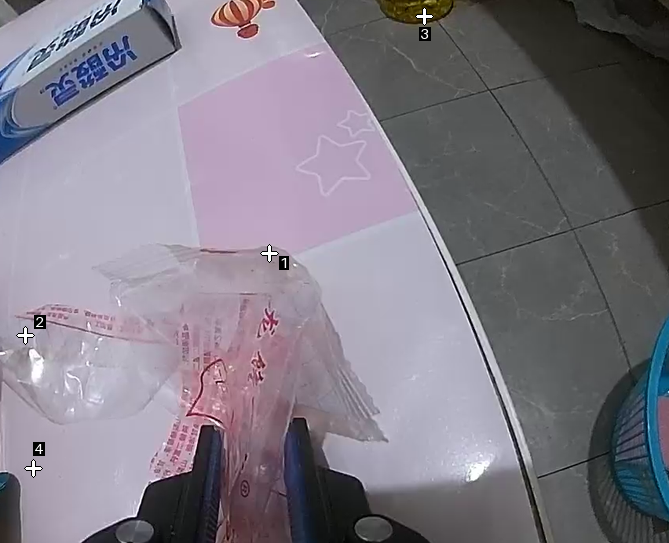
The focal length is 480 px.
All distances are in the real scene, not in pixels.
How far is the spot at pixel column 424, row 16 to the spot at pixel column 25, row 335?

966 mm

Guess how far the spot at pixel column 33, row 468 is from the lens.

139 mm

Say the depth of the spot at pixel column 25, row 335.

163 mm

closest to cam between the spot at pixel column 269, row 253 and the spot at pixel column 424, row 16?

the spot at pixel column 269, row 253

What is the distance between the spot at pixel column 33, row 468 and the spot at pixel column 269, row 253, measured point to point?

116 mm

